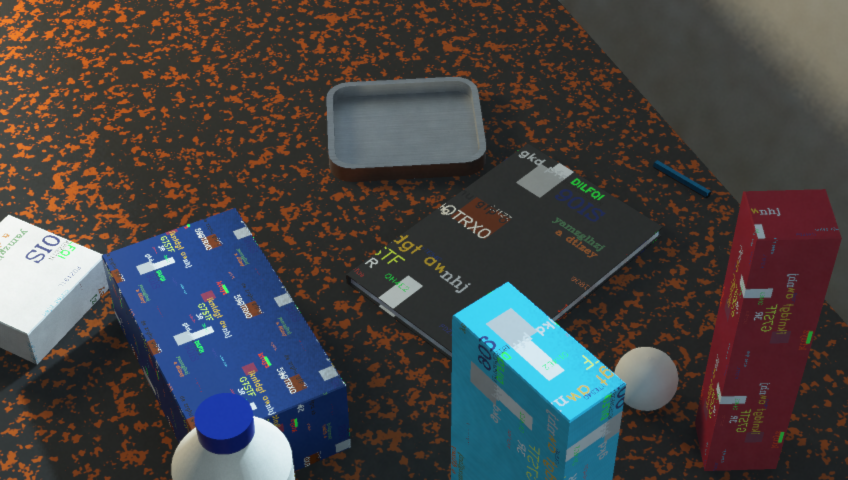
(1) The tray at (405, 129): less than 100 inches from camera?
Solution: Yes.
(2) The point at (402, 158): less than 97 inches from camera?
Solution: Yes.
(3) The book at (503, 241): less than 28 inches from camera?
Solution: No.
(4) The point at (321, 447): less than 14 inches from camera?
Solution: No.
